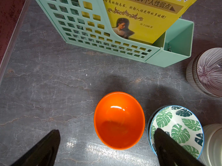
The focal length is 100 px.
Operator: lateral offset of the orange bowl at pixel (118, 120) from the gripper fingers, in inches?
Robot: right: 1.3 inches
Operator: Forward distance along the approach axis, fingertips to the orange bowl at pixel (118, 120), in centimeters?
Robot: ~11.9 centimeters
